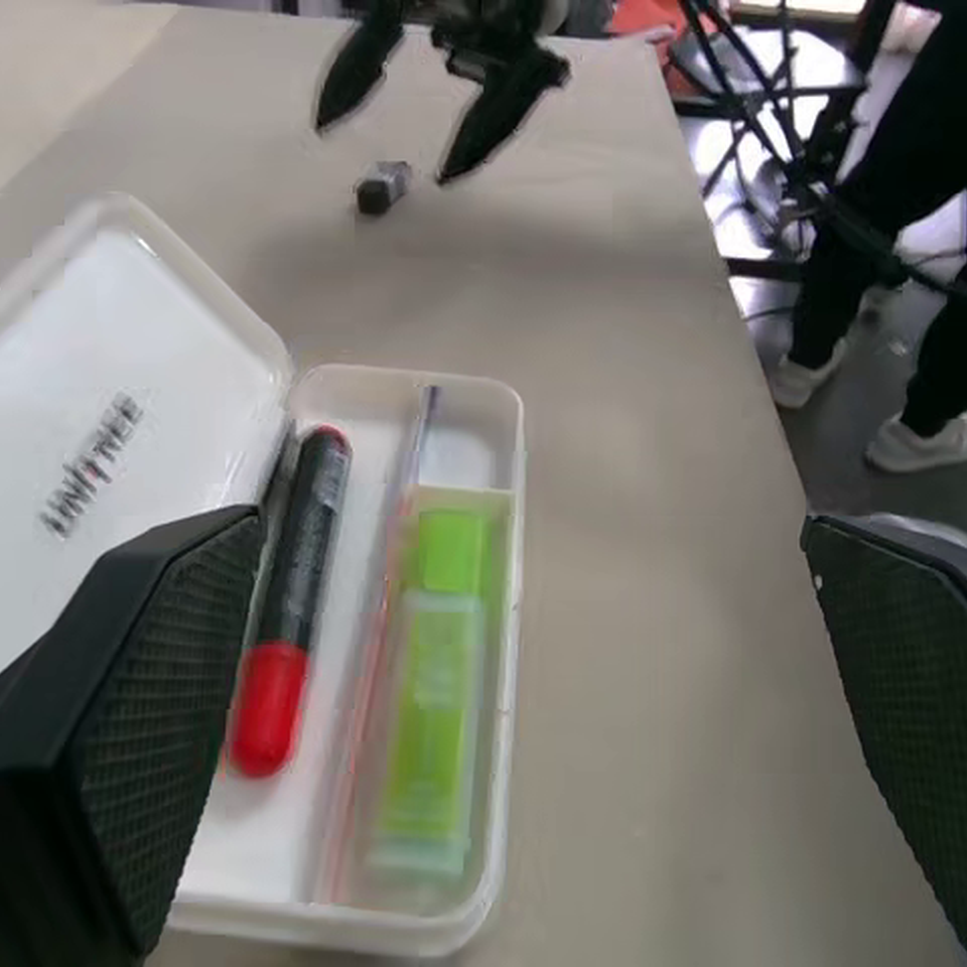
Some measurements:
1. From the camera's view, the space between the green highlighter at (424,816) and the red marker at (274,665) lies on which side of the green highlighter at (424,816), left or right?
Left.
2. If a caption for this image read 'the red marker at (274,665) is on the right, the green highlighter at (424,816) is on the left', would the caption contain an error?
Yes.
